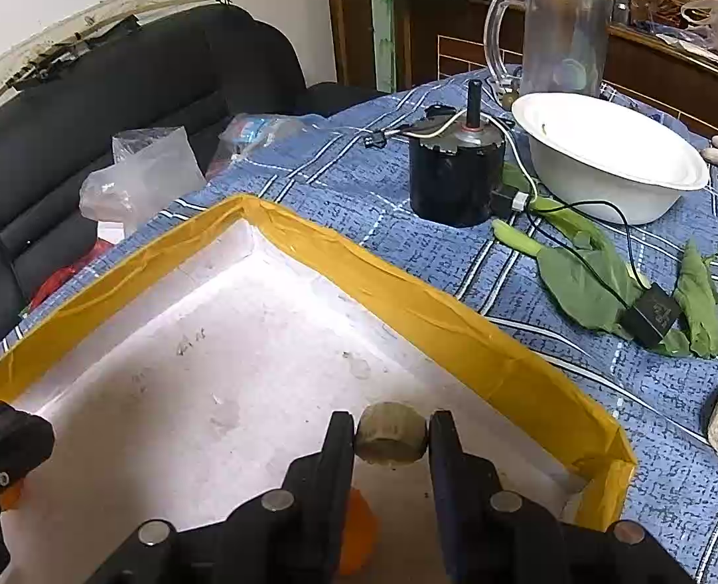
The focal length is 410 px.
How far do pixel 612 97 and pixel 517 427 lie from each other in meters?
0.469

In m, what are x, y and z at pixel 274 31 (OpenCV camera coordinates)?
(-0.244, -0.722, 0.952)

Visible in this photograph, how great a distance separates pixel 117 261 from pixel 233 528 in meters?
0.240

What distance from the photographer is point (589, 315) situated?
16.8cm

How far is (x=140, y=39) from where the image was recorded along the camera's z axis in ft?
2.383

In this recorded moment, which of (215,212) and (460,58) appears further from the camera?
(460,58)

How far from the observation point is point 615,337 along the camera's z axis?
17.5 centimetres

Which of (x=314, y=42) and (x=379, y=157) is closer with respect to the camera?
(x=379, y=157)

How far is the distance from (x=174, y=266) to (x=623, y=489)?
22.3 cm

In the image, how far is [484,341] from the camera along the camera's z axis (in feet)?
0.459

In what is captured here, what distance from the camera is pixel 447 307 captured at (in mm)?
150

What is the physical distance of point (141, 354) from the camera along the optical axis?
192 millimetres

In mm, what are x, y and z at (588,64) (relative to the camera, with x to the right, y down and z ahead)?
(197, -207, 279)

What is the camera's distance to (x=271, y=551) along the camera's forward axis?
0.197 ft

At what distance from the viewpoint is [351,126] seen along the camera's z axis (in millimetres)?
348

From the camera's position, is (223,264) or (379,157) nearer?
(223,264)

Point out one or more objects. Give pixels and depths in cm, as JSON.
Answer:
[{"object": "tan round fruit", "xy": [391, 435], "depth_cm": 10.5}]

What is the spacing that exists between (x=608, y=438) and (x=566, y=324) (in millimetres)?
82
